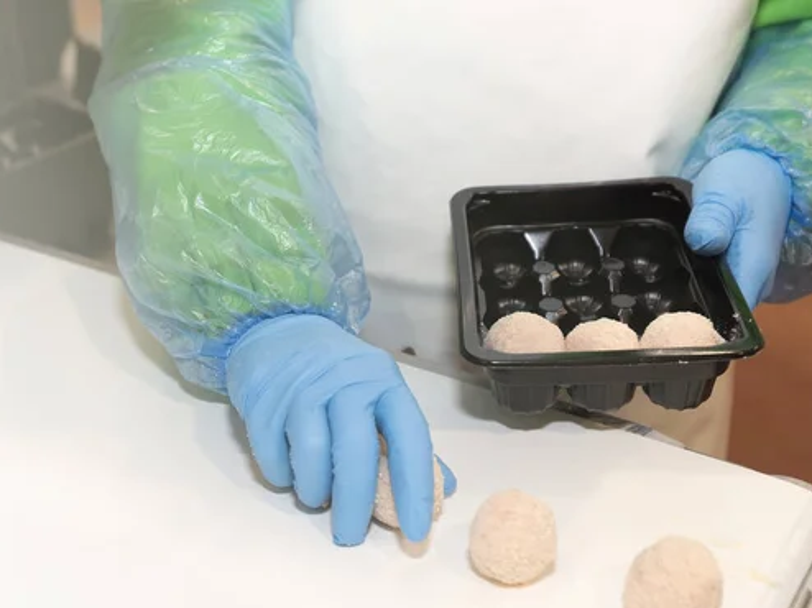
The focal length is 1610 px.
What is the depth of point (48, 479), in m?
0.867
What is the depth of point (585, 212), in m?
0.943
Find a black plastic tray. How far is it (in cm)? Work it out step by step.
Pixel: (592, 283)
Opposite edges: (454, 240), (763, 345)
Size in pixels = √((763 - 454)² + (345 - 240)²) = 326 px
Real size ≈ 18.7 cm
Depth = focal length × real size / size in pixels = 1610 × 18.7 / 326 = 92.4 cm
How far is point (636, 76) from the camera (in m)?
0.956
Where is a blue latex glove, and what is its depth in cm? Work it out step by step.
Pixel: (332, 423)
Opposite edges: (250, 329), (428, 533)
Size in pixels = √((428 - 250)² + (533 - 329)²) = 271 px
Real size ≈ 14.0 cm
Depth = focal length × real size / size in pixels = 1610 × 14.0 / 271 = 83.2 cm
